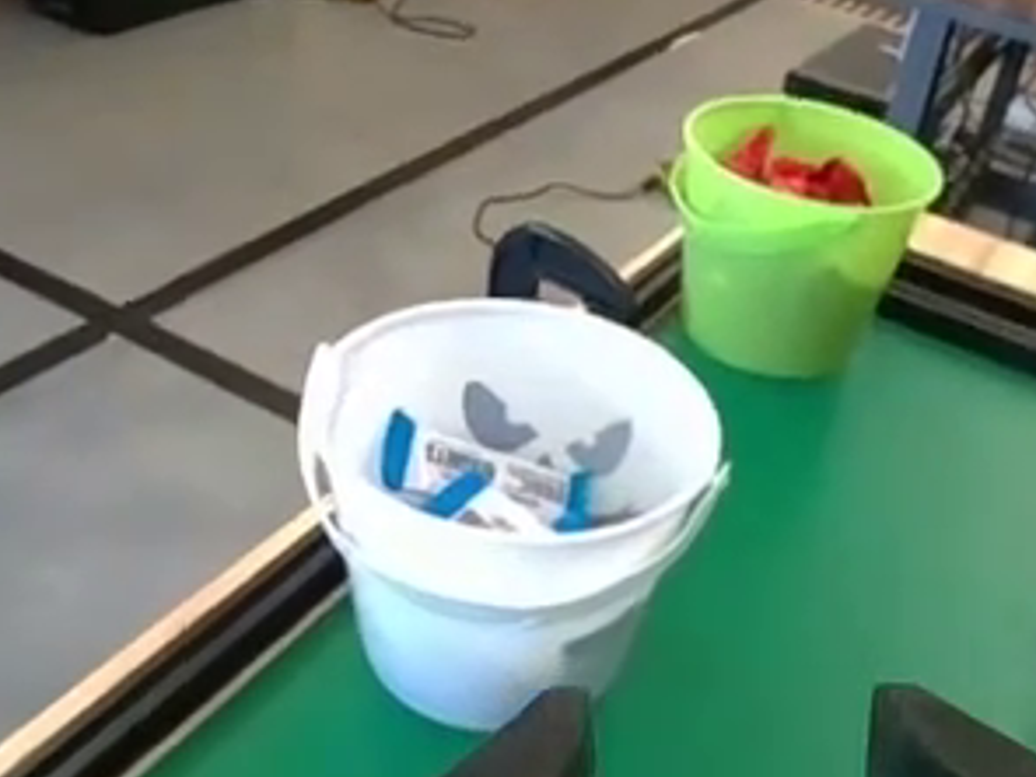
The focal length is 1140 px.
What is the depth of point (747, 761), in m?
0.452
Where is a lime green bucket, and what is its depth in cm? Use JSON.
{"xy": [792, 257], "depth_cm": 59.9}
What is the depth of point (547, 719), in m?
0.097
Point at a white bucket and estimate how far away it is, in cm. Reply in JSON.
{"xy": [512, 376], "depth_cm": 47.4}
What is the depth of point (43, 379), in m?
1.947
